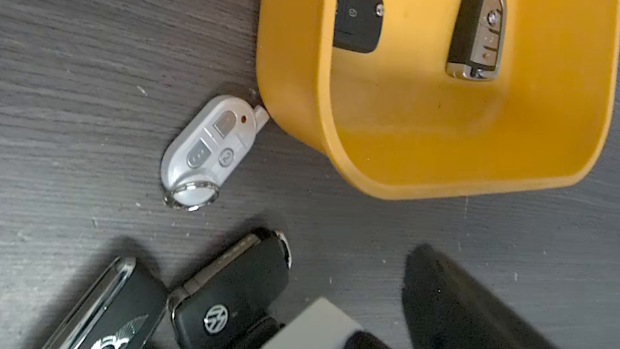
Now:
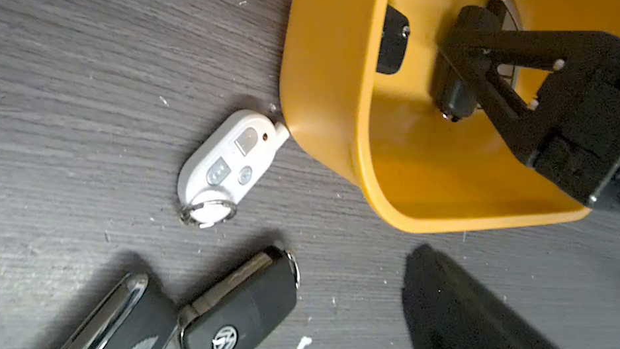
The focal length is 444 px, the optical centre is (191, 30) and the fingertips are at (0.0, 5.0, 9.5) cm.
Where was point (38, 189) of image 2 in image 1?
[24, 178]
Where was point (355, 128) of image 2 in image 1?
[318, 105]
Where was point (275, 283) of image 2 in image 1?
[265, 263]
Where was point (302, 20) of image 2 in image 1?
[269, 7]
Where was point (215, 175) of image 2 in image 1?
[195, 158]
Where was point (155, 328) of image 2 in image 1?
[145, 308]
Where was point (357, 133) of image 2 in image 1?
[320, 109]
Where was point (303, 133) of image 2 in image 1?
[280, 114]
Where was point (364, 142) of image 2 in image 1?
[329, 118]
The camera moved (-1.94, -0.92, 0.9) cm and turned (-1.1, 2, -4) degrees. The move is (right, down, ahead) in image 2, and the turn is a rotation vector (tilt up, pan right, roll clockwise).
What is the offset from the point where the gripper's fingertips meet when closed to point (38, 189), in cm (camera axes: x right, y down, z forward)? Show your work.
Same point in image 1: (24, 178)
Lens distortion: small
Corrected for the turn = (24, 178) rotated by (1.1, -2, 4) degrees = (-3, 158)
Parallax in x = -3 - 38 = -41 px
Pixels from centre = -3 - 191 = -194 px
Depth = (focal length × move right - pixels from centre × move ahead) / parallax = (444 × (-1.94) - (-194) × 0.9) / (-41) = (-861.36 - (-174.6)) / (-41) = -686.76 / (-41) = 16.8 cm
Right of the camera ≈ -5.8 cm
Down from the camera ≈ 5.6 cm
From the fingertips = (right, down, depth) - fingertips = (-5.8, 5.6, 16.8) - (0.0, 5.0, 9.5) = (-5.8, 0.6, 7.3) cm
Between the fingers? no
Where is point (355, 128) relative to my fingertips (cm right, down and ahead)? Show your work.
Same point in image 1: (318, 105)
Lens distortion: small
Corrected for the turn = (318, 105) rotated by (1.1, -2, 4) degrees = (296, 104)
Parallax in x = 296 - 355 = -59 px
Pixels from centre = 296 - 191 = 105 px
Depth = (focal length × move right - pixels from centre × move ahead) / parallax = (444 × (-1.94) - 105 × 0.9) / (-59) = (-861.36 - 94.5) / (-59) = -955.86 / (-59) = 16.2 cm
Right of the camera ≈ 6.0 cm
Down from the camera ≈ 3.3 cm
From the fingertips = (right, down, depth) - fingertips = (6.0, 3.3, 16.2) - (0.0, 5.0, 9.5) = (6.0, -1.7, 6.7) cm
Between the fingers? no
